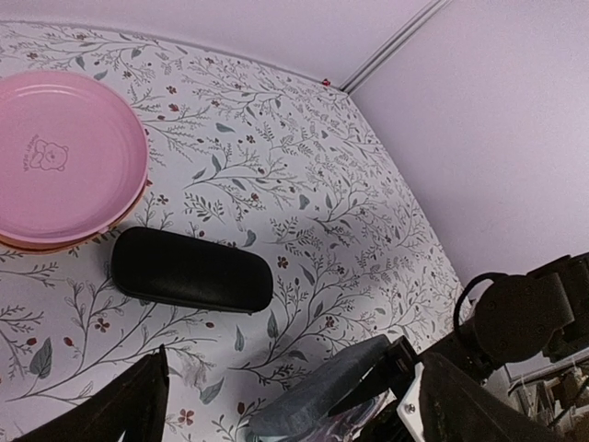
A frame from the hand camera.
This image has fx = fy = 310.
Prompt: Would you say the point at (x=89, y=232) or the point at (x=536, y=38) is farther from the camera?
Response: The point at (x=536, y=38) is the farther one.

Prompt: Which of the point at (x=194, y=85) and the point at (x=484, y=185) is at the front, depth-wise?
Response: The point at (x=194, y=85) is closer.

Prompt: What is the depth value of the point at (x=307, y=227) (mm)?
Response: 444 millimeters or so.

Prompt: So how far away from us is the point at (x=398, y=177) in this picture (mm)?
Response: I'd estimate 785 millimeters.

Prompt: Range to the point at (x=167, y=304) (mm)?
Response: Estimated at 261 millimeters.

Prompt: Please compute the straight-line distance between the point at (x=89, y=232) and the point at (x=167, y=304). Report lengths in mm.
Response: Straight line: 95 millimeters.

Prompt: Estimate how far the point at (x=536, y=38) lies from the point at (x=484, y=185) in the physical scene. Report lengths in mm.
Response: Roughly 422 millimeters.

